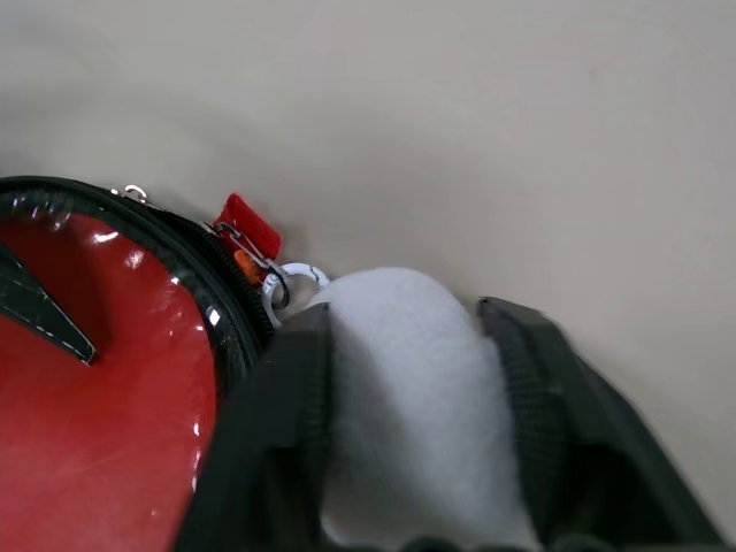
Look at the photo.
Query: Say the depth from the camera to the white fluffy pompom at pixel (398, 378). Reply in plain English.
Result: In this image, the depth of the white fluffy pompom at pixel (398, 378) is roughly 7.9 cm.
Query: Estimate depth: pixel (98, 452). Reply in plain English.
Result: The camera sees pixel (98, 452) at a depth of 11.1 cm.
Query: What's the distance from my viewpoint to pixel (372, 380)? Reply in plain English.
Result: Pixel (372, 380) appears at a camera distance of 8.1 cm.
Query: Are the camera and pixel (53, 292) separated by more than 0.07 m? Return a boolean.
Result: True
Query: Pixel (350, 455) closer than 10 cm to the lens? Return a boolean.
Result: True
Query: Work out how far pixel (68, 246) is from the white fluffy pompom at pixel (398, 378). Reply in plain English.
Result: The real-world distance between pixel (68, 246) and the white fluffy pompom at pixel (398, 378) is approximately 10.3 cm.
